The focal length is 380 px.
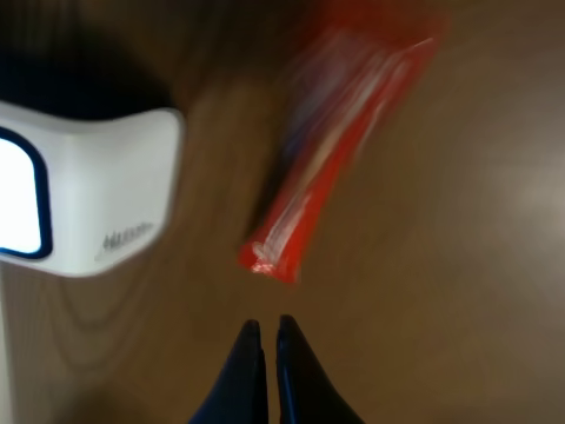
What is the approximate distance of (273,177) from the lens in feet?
0.598

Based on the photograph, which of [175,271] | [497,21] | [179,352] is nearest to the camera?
[497,21]

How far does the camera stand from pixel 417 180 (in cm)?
15.9

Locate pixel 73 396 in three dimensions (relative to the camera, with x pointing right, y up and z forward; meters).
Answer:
(-0.230, -0.203, 0.404)

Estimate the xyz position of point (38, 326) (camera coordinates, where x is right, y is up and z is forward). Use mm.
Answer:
(-238, -112, 356)

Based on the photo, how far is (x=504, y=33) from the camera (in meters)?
0.127

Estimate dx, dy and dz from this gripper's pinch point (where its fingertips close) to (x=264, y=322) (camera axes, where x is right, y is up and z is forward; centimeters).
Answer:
(-0.6, -3.3, 13.8)

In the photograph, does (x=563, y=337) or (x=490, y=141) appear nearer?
(x=490, y=141)

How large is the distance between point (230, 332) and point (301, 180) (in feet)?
0.414

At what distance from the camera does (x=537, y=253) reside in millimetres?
156

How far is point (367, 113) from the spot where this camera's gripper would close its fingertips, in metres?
0.102

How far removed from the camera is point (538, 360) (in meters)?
0.179

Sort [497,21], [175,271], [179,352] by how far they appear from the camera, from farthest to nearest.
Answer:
[179,352] → [175,271] → [497,21]

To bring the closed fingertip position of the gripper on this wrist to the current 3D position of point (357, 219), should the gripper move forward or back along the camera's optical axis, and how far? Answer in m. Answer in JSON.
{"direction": "forward", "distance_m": 0.083}

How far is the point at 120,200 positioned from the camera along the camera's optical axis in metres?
0.171

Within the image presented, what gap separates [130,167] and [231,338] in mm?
139

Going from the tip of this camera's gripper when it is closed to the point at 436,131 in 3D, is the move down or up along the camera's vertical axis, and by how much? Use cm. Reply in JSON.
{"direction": "up", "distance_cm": 6.5}

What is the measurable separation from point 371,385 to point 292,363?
17.8 cm

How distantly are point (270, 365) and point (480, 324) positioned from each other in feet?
0.430

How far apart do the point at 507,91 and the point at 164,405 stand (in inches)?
13.52

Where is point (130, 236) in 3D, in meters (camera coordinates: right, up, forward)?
(-0.079, -0.012, 0.193)

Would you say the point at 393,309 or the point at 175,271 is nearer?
the point at 393,309

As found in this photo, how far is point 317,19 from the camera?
0.143m

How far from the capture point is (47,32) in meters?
0.189

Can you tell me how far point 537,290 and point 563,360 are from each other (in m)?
0.039

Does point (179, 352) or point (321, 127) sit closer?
point (321, 127)

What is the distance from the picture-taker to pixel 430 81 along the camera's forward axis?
14.0cm
